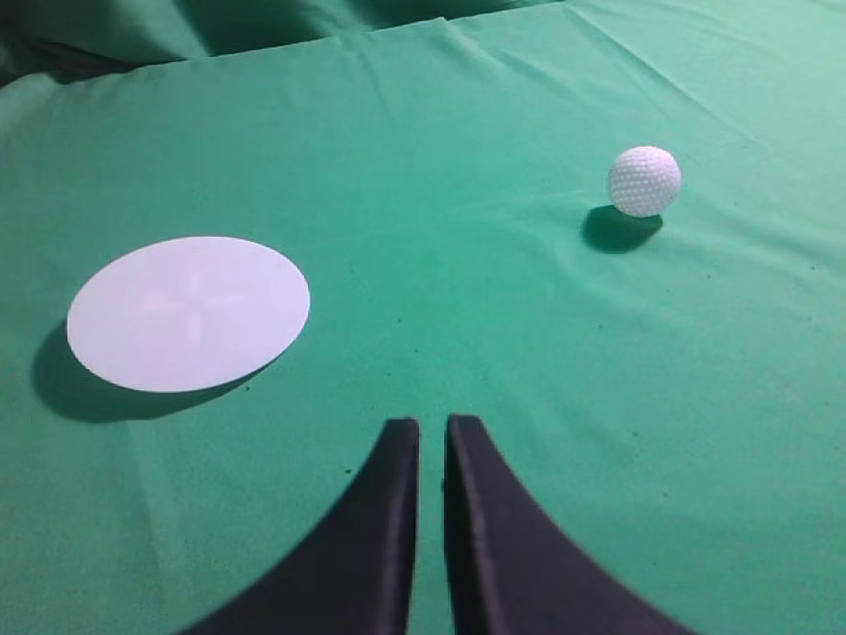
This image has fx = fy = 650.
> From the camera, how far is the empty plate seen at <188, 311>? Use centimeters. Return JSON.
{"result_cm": 34.1}
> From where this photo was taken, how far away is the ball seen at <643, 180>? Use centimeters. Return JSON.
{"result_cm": 35.6}
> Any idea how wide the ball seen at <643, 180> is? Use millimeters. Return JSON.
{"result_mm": 38}
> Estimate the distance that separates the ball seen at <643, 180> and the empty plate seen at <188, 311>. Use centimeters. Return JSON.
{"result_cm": 25.3}
